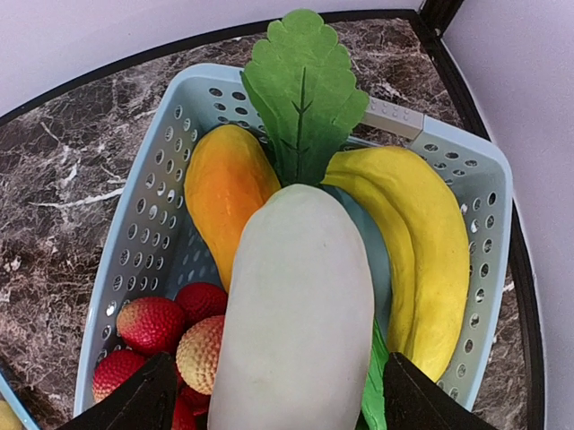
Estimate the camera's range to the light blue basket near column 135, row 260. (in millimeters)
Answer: Estimated at 166 millimeters.
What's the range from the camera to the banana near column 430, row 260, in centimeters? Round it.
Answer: Depth: 15 centimeters.
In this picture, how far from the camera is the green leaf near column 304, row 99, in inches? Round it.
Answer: The depth is 6 inches.
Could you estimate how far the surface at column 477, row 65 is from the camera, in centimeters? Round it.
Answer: Maybe 28 centimeters.
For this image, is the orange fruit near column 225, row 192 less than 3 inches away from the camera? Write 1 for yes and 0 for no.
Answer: 0
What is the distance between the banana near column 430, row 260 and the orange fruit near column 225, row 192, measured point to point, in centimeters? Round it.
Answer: Somewhere around 12 centimeters.
